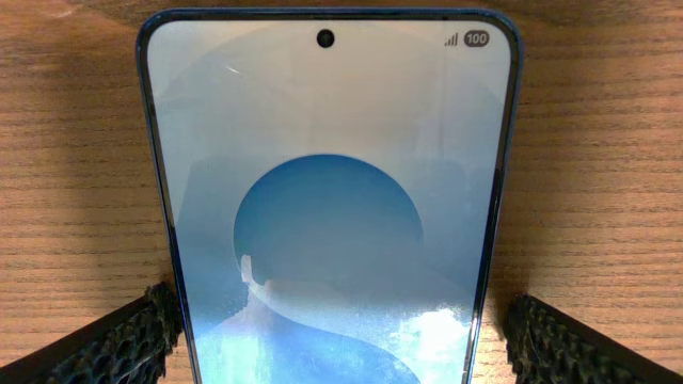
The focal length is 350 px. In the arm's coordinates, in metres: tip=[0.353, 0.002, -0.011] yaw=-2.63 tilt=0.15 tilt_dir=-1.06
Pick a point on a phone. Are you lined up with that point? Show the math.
Phone: at (331, 213)
Where the gripper would land: (340, 314)
Offset right in the picture ≈ -0.002 m
Offset up in the picture ≈ 0.031 m
Picture right, in the arm's axes = (cos(yaw), sin(yaw)) = (cos(-2.63), sin(-2.63)) = (-0.872, -0.490)
Picture up, in the arm's axes = (-sin(yaw), cos(yaw)) = (0.490, -0.872)
Move = offset right × picture right + offset up × picture up = -0.002 × (-0.872, -0.490) + 0.031 × (0.490, -0.872) = (0.017, -0.026) m
New position = tip + move = (0.353, 0.002) + (0.017, -0.026) = (0.370, -0.024) m
Distance to move = √(0.017² + (-0.026)²) = 0.031 m
Lined up (within 0.02 m)? 0.031 ≥ 0.02, so no
